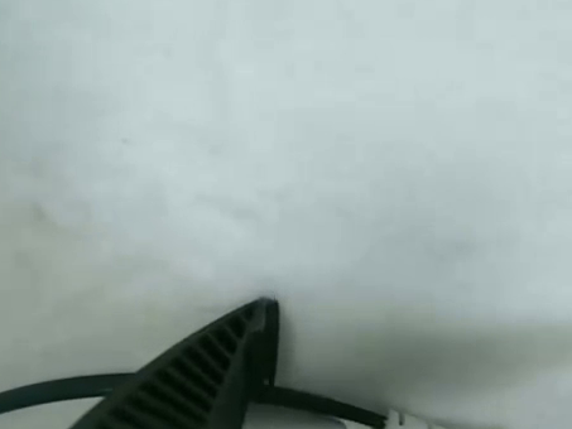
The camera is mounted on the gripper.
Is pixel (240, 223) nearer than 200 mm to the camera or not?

yes

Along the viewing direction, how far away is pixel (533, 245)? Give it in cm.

12.1 cm

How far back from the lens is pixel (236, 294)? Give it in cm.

12.8 cm

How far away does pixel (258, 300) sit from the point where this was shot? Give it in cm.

12.8 cm

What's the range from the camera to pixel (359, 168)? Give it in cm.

11.5 cm

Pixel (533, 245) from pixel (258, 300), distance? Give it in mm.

61 mm

